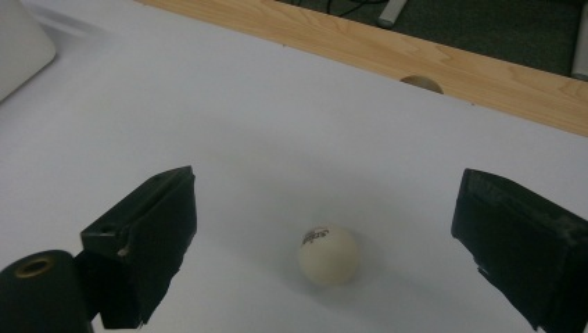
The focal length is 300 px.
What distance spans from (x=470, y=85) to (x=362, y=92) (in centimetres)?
12.7

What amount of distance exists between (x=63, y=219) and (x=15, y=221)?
0.04 meters

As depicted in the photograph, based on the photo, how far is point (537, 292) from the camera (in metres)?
0.06

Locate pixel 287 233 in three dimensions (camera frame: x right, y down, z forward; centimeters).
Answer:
(-0.4, 5.2, 23.4)

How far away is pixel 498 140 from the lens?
0.27 meters

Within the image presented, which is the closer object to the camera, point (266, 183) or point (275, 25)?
point (266, 183)

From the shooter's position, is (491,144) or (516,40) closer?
(491,144)

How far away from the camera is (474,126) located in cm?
27.6

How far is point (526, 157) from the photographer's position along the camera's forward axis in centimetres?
26.0

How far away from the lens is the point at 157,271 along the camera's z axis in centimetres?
7.0

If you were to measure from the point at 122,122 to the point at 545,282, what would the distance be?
322 mm

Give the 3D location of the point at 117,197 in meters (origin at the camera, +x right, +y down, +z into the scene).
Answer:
(-0.148, 0.027, 0.252)

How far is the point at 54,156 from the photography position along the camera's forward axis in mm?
273

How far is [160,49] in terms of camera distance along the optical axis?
340 millimetres

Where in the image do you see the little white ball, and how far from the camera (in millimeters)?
(329, 254), 188 millimeters

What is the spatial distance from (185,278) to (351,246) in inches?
4.85

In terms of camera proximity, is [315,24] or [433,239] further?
[315,24]

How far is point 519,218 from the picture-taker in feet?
0.22
